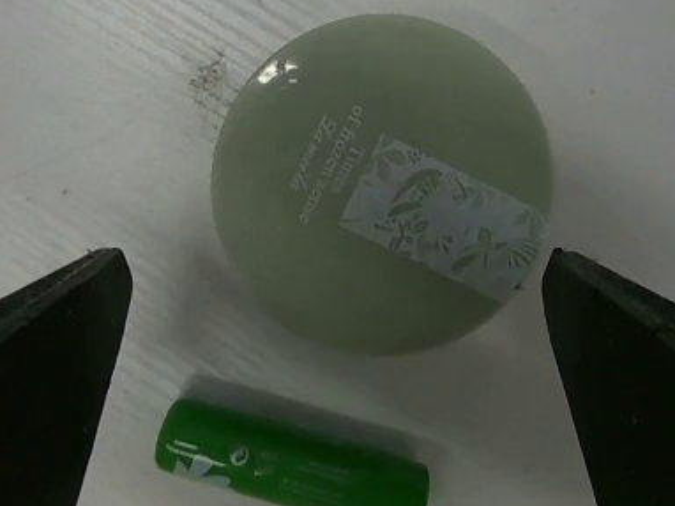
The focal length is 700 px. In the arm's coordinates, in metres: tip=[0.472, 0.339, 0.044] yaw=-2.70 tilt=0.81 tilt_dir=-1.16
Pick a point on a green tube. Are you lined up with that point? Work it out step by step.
Green tube: at (294, 467)
Spot straight below the gripper: (331, 261)
Offset right in the image ~ -0.010 m
Offset up in the image ~ -0.054 m
Image right, in the arm's axes = (cos(yaw), sin(yaw)) = (cos(-2.70), sin(-2.70)) = (-0.904, -0.427)
Image up, in the arm's axes = (-sin(yaw), cos(yaw)) = (0.427, -0.904)
Move = offset right * image right + offset up * image up = -0.010 * (-0.904, -0.427) + (-0.054) * (0.427, -0.904) = (-0.014, 0.053) m
Target = tip + move = (0.472, 0.339) + (-0.014, 0.053) = (0.458, 0.392) m
Distance to move = sqrt((-0.014)**2 + 0.053**2) = 0.055 m
Lined up (within 0.02 m)? 0.055 >= 0.02, so no
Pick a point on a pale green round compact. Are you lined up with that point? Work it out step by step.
Pale green round compact: at (382, 179)
Spot straight below the gripper: (331, 261)
Offset right in the image ~ 0.012 m
Offset up in the image ~ 0.018 m
Image right, in the arm's axes = (cos(yaw), sin(yaw)) = (cos(-2.70), sin(-2.70)) = (-0.904, -0.427)
Image up, in the arm's axes = (-sin(yaw), cos(yaw)) = (0.427, -0.904)
Move = offset right * image right + offset up * image up = 0.012 * (-0.904, -0.427) + 0.018 * (0.427, -0.904) = (-0.003, -0.021) m
Target = tip + move = (0.472, 0.339) + (-0.003, -0.021) = (0.469, 0.318) m
Distance to move = sqrt((-0.003)**2 + (-0.021)**2) = 0.021 m
Lined up (within 0.02 m)? 0.021 >= 0.02, so no
